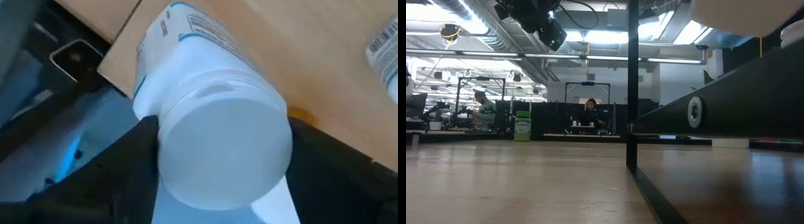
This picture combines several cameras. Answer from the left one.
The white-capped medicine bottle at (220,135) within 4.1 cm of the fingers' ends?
Yes
